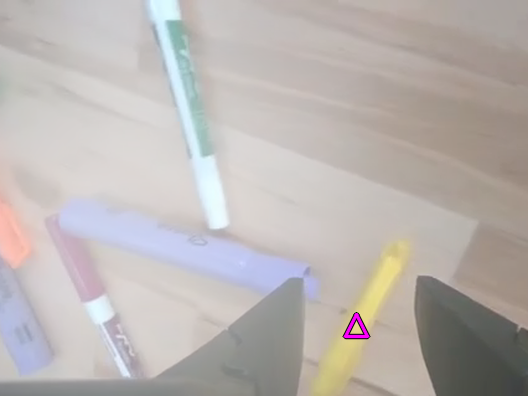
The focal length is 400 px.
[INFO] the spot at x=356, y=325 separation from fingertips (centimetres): 5.6
